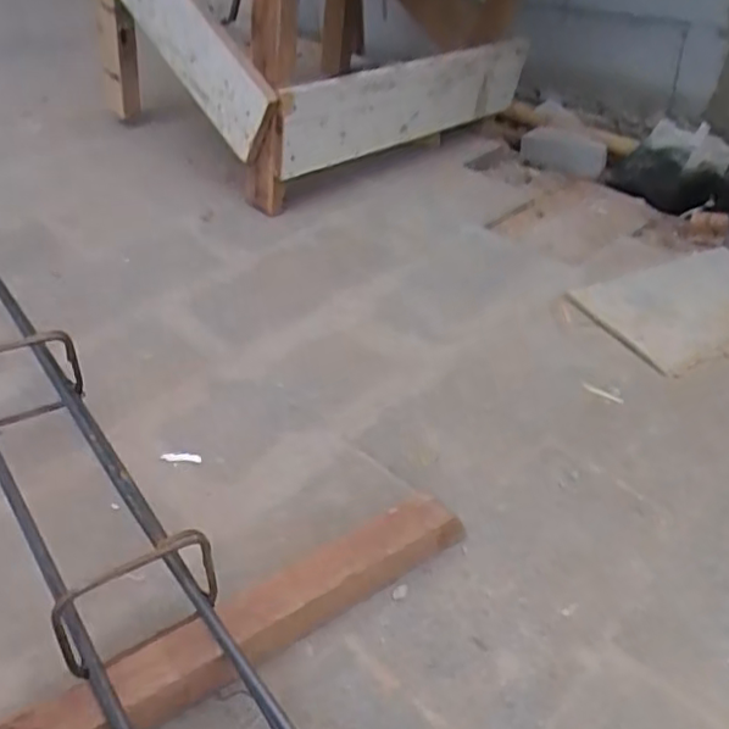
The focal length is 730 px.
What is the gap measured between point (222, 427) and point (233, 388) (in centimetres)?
5.6

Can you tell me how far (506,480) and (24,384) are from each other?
1.560 ft

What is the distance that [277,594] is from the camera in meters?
0.52

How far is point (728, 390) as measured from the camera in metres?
0.80

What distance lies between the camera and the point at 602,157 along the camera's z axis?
64.80 inches

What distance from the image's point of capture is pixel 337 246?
97.3 cm

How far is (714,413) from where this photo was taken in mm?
774

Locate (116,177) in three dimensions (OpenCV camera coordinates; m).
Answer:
(-0.377, -0.284, 1.112)

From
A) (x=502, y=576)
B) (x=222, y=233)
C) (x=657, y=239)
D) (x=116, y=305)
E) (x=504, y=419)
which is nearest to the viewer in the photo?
(x=502, y=576)

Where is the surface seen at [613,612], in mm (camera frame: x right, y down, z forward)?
(201, 200, 591)

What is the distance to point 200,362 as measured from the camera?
78.5 centimetres

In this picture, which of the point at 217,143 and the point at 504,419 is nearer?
the point at 504,419

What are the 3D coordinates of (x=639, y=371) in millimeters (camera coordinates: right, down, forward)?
(310, 8, 826)

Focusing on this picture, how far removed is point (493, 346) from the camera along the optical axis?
0.84 m

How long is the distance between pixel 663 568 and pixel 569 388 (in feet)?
0.74

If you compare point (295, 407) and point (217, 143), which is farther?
point (217, 143)

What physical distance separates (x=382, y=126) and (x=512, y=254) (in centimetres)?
28.5

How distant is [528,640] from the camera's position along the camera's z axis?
1.862 feet

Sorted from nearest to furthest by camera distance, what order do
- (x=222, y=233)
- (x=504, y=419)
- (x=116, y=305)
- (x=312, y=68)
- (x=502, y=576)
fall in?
(x=502, y=576), (x=504, y=419), (x=116, y=305), (x=222, y=233), (x=312, y=68)

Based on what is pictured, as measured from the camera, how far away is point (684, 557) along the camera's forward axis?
633 mm

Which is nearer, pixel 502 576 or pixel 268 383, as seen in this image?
pixel 502 576

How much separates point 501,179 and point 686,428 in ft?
2.04

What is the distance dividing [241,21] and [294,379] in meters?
1.72
